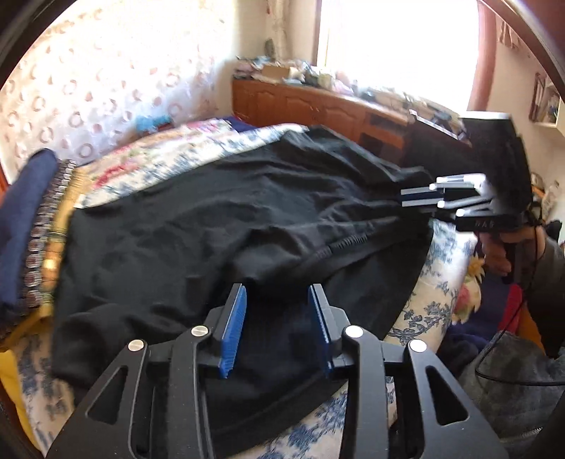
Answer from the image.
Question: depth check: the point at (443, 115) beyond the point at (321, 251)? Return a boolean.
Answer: true

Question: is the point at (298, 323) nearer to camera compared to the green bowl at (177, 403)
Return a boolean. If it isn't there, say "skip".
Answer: skip

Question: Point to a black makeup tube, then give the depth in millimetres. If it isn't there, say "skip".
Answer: skip

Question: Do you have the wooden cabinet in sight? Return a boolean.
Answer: true

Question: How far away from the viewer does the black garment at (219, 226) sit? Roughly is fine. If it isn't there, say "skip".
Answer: The depth at the black garment at (219, 226) is 234 mm.

